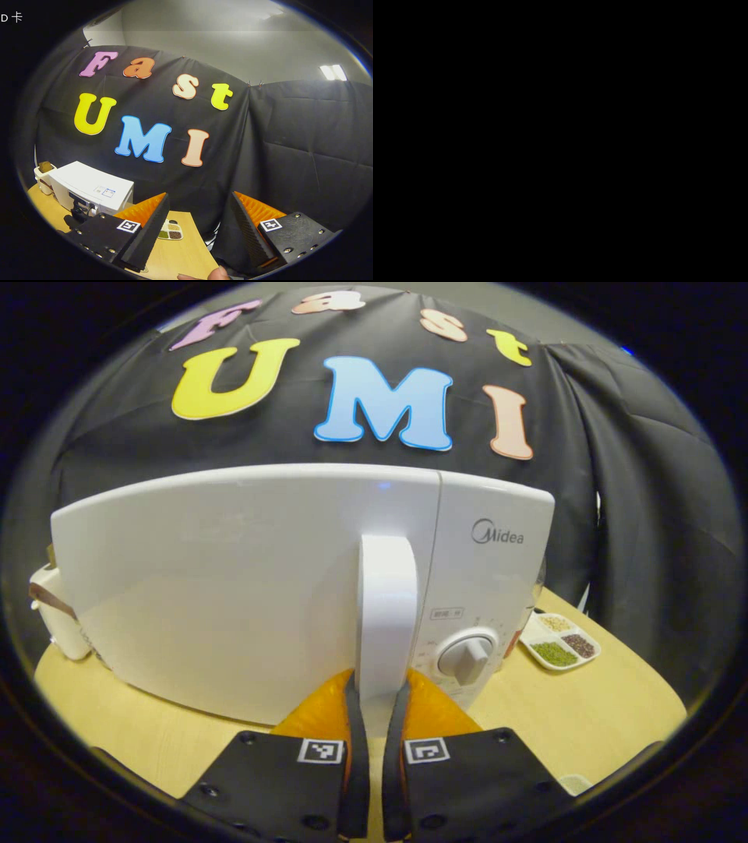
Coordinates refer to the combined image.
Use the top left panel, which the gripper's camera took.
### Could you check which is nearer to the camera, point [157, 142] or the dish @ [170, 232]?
Pretty sure it's the dish @ [170, 232].

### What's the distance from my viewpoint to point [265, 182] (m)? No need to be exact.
0.64 meters.

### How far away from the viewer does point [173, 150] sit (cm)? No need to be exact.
I'd estimate 76 centimeters.

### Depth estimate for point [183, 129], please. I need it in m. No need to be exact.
Somewhere near 0.78 meters.

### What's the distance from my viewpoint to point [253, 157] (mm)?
Point [253, 157] sits about 784 millimeters away.

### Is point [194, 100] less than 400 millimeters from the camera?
nope

